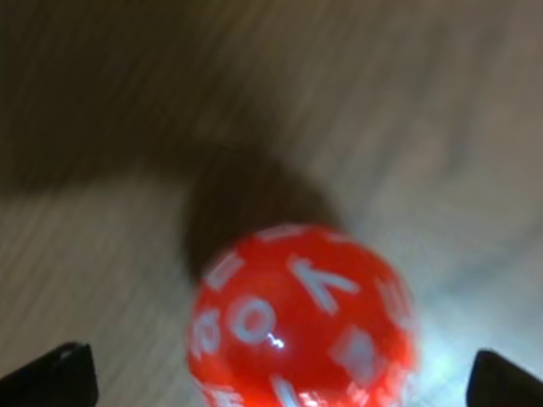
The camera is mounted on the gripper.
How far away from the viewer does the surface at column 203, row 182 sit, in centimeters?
around 15.5 centimeters
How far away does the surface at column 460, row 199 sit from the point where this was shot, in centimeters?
around 16.1 centimeters
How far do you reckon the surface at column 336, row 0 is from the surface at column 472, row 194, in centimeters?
around 8.0 centimeters
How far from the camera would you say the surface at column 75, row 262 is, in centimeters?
around 15.6 centimeters
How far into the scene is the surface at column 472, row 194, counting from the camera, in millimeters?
around 161 millimeters
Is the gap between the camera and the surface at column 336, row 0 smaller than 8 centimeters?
no
